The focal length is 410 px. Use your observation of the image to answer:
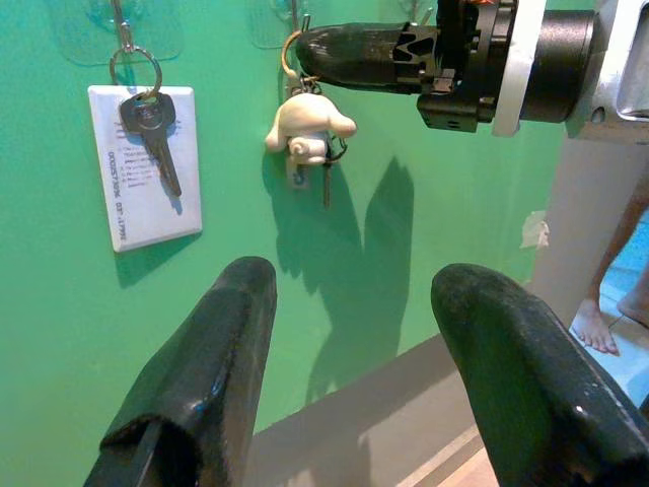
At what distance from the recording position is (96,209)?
0.706 ft

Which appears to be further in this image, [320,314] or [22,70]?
[320,314]

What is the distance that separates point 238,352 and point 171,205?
18.6cm

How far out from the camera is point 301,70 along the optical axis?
239mm

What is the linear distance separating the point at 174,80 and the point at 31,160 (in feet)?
0.249

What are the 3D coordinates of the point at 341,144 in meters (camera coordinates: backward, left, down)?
(-0.270, -0.008, -0.066)

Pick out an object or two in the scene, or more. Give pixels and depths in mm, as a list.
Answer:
- charm (306, 124): 223 mm

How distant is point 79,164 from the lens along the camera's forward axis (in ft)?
0.659

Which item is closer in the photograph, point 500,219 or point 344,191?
point 344,191

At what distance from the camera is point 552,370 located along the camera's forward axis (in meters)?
0.064

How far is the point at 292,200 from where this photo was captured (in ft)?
0.926

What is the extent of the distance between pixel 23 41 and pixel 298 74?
12.8 cm

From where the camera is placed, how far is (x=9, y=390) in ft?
0.767

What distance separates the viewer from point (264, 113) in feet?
0.800

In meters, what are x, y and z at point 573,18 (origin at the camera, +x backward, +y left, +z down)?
(-0.166, -0.098, -0.092)

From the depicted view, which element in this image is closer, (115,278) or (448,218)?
(115,278)

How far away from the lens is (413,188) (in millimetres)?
350

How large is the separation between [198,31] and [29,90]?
3.14 inches
